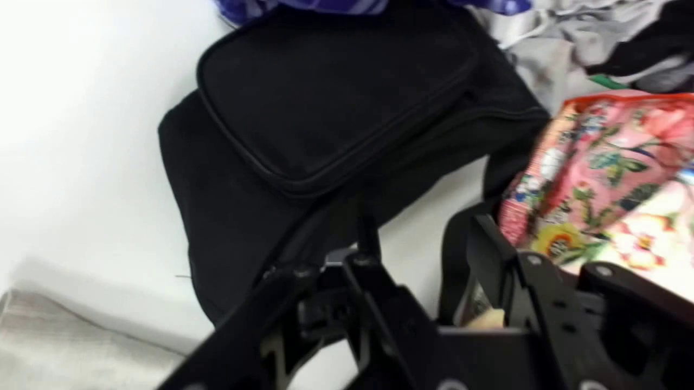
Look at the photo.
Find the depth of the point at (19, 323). 22.8 centimetres
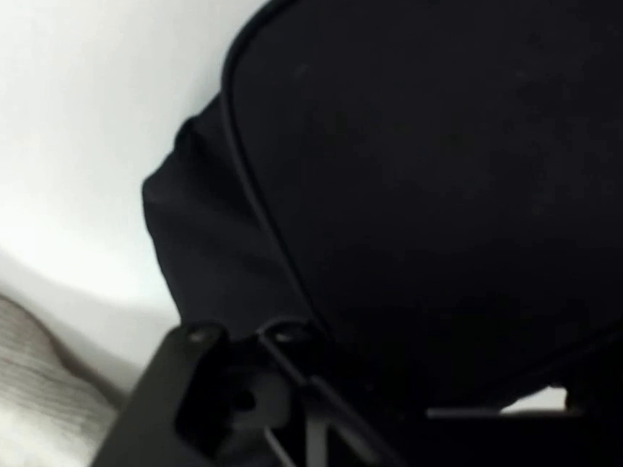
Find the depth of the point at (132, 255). 18.0 centimetres
